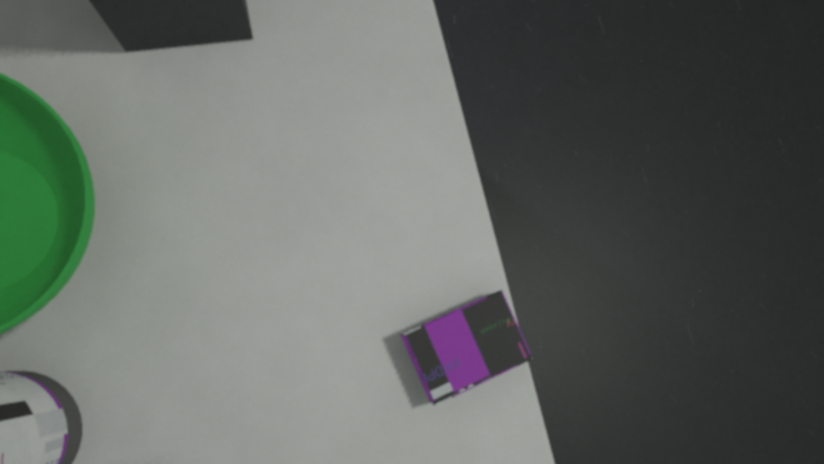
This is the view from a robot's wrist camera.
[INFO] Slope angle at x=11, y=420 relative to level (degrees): 90 deg
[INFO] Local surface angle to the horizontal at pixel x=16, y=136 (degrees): 38 deg
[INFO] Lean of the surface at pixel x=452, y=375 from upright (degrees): 90 deg
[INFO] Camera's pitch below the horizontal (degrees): 76 deg
